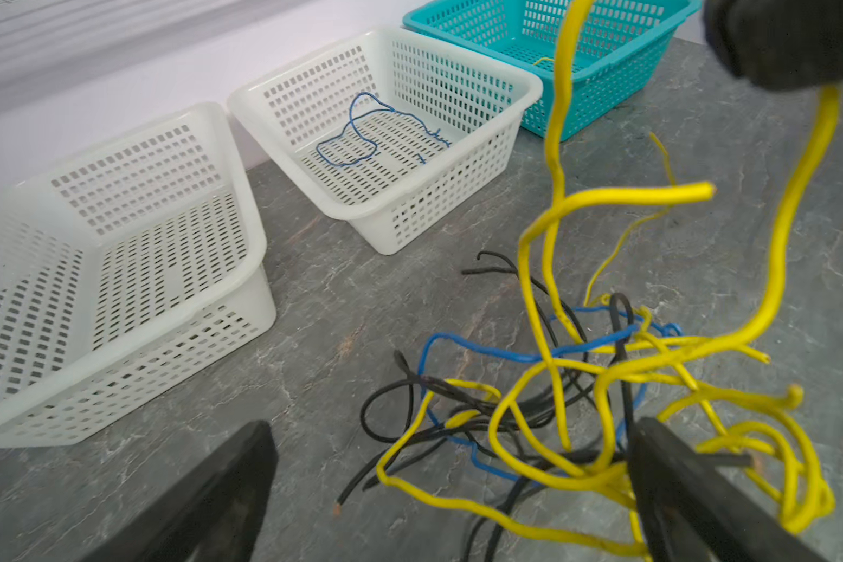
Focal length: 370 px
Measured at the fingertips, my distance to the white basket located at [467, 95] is 444 millimetres.
